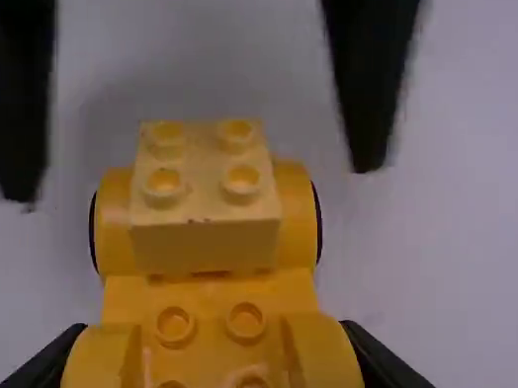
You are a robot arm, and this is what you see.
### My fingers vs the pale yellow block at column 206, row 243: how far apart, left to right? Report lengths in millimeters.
3 millimetres to the left

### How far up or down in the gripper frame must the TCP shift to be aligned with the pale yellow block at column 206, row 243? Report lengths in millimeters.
27 millimetres up

